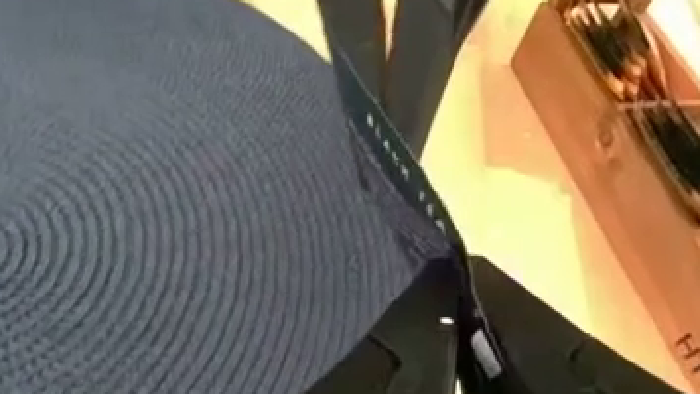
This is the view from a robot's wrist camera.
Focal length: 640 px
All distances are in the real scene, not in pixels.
(1) I'd like to know the distance between the point at (373, 306) and the point at (271, 337). No need to be exact.
Solution: About 45 mm.
(2) I'd like to know the distance between the point at (123, 162) and the point at (245, 375). No need to be exact.
Solution: About 111 mm.
(3) I'd like to know the distance between the point at (346, 389) and the point at (350, 235). No need to be exact.
Solution: About 228 mm.
